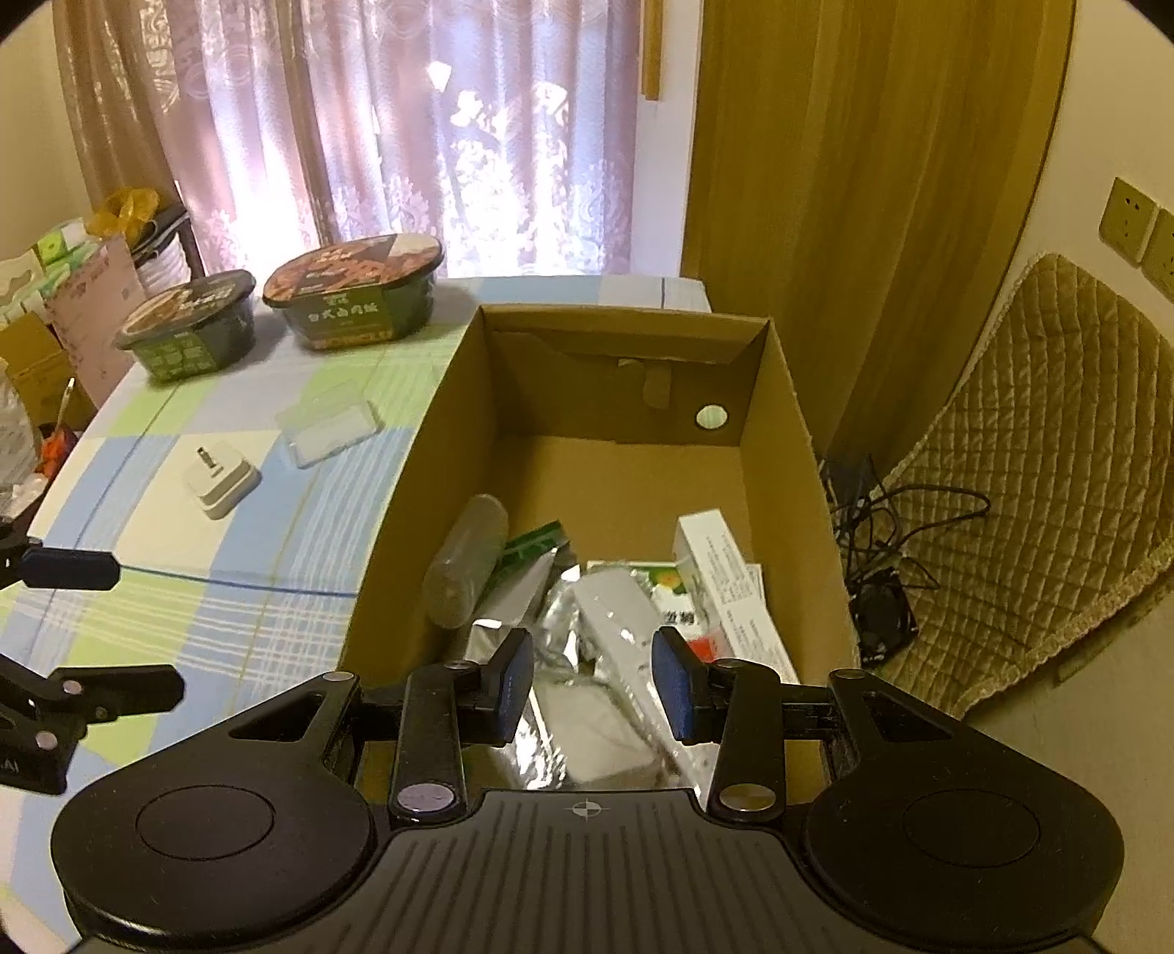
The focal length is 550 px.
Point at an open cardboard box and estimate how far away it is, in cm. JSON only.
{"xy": [412, 514], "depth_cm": 27.8}
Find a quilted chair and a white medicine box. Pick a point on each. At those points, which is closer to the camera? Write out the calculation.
Quilted chair: pixel (1041, 470), depth ≈ 48.5 cm
White medicine box: pixel (723, 579), depth ≈ 29.4 cm
Comparison: 29.4 < 48.5
Closer: white medicine box
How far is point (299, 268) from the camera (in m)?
0.514
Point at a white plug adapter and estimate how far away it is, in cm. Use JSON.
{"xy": [219, 481], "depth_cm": 40.0}
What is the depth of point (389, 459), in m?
0.452
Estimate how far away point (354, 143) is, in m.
1.139
